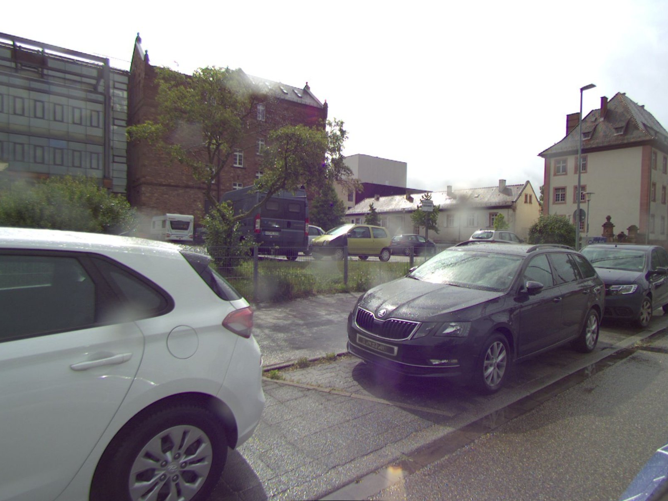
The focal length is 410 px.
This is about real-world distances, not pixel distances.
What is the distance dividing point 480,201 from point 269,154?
54864 millimetres

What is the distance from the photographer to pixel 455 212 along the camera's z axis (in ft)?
202

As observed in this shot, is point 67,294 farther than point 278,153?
No

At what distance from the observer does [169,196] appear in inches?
1708

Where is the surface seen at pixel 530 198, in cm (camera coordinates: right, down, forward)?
(2651, -673, 5568)

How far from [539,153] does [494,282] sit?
172ft

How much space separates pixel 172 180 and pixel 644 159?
49319 mm

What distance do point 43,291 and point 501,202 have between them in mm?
59330

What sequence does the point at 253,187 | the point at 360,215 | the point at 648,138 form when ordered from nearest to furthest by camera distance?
the point at 253,187
the point at 648,138
the point at 360,215

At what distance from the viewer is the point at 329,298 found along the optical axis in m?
9.07

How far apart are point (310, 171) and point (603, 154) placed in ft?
160

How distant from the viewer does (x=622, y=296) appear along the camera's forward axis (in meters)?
7.44

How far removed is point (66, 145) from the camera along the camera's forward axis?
124 feet

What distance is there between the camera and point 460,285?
21.1 feet

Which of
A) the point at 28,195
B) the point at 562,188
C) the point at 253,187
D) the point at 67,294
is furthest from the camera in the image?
the point at 562,188

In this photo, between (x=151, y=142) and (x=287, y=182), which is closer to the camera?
(x=151, y=142)

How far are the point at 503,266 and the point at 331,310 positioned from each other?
3.11 meters

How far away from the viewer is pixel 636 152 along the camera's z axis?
43.3 meters

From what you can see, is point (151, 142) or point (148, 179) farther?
point (148, 179)

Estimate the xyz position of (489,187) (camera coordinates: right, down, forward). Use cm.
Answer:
(2268, -884, 6023)

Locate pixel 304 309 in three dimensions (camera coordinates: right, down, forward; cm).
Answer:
(-53, 106, 771)

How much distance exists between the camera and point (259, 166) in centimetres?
878

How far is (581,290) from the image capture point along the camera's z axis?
18.1 feet
